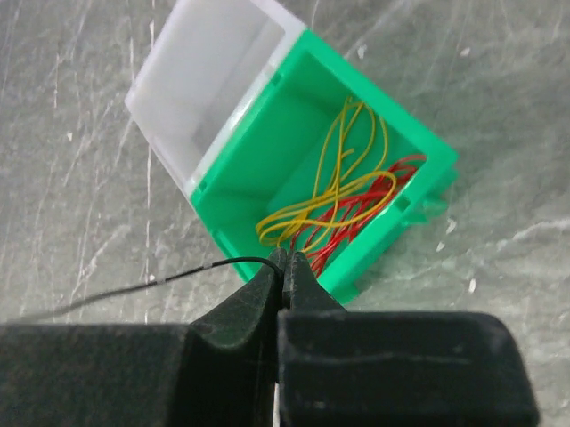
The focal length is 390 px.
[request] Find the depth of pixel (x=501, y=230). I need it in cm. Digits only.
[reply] 23.4
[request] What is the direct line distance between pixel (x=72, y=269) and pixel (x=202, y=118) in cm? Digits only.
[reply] 30.5
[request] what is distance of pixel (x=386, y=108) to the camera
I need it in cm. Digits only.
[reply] 19.8
